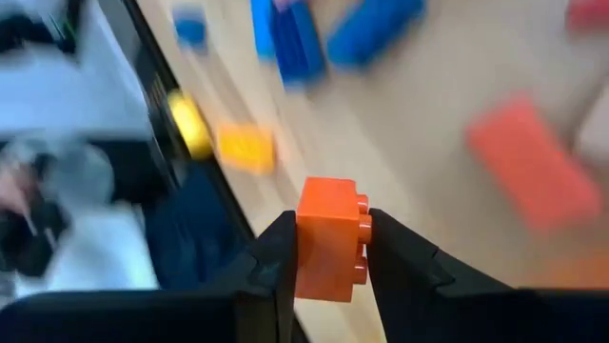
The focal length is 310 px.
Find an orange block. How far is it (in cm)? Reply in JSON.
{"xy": [333, 218], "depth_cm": 8.9}
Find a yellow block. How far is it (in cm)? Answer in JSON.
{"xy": [245, 149], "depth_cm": 30.6}
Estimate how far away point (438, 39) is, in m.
0.192
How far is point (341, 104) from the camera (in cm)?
24.8
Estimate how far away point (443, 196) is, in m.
0.207
